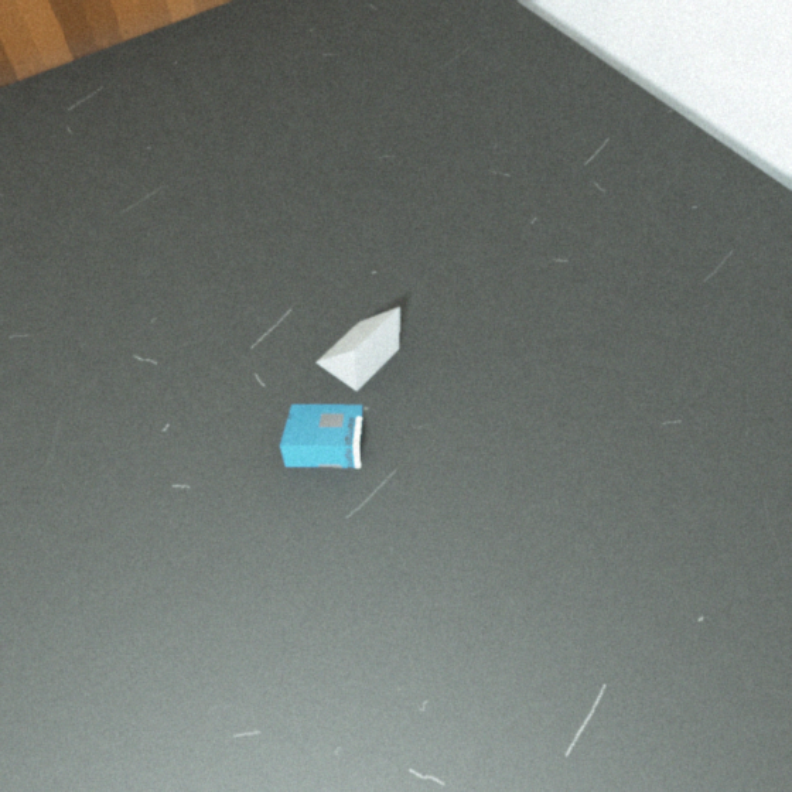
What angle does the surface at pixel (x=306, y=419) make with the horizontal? ~31°
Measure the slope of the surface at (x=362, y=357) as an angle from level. ~90°
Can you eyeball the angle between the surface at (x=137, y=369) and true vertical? ~90°
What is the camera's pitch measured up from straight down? ~32°
